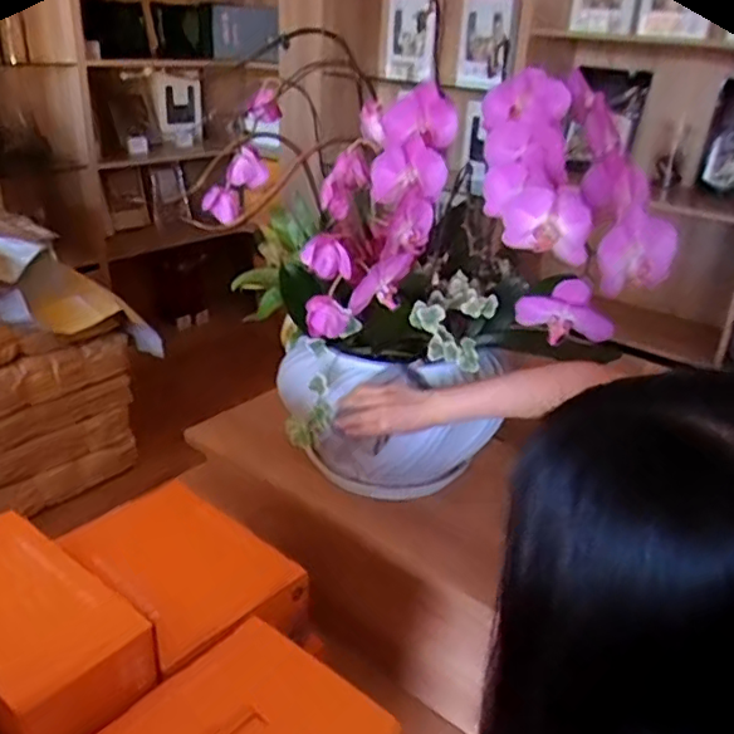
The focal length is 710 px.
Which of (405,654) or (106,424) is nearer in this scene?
(405,654)

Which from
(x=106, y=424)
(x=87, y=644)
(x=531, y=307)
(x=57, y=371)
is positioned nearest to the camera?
(x=531, y=307)

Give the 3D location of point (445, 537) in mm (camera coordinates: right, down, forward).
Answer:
(120, 260, 1080)

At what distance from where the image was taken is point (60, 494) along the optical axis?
2137mm

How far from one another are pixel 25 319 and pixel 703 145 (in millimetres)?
2131

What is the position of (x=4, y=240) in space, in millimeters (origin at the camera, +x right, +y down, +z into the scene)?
(-910, -317, 1777)

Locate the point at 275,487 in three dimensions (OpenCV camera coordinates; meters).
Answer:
(-0.149, 0.196, 1.159)

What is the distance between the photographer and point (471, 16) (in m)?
2.428

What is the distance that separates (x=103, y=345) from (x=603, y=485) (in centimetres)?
186.8

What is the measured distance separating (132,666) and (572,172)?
697 mm

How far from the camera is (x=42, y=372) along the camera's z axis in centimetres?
193.3

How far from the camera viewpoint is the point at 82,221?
251.0 centimetres

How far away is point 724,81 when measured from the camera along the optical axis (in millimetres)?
2132

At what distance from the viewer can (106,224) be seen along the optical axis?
2.569m

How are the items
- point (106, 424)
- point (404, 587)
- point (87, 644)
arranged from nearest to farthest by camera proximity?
point (87, 644), point (404, 587), point (106, 424)

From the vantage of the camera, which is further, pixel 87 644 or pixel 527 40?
pixel 527 40

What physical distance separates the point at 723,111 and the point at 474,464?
176.0 centimetres

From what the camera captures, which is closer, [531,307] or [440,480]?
[531,307]

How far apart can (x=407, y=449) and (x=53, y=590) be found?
1.719 ft

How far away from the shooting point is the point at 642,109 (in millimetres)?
2364

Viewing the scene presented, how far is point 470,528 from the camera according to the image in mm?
1084

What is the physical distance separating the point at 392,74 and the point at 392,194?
201.7cm

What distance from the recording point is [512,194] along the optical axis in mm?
686
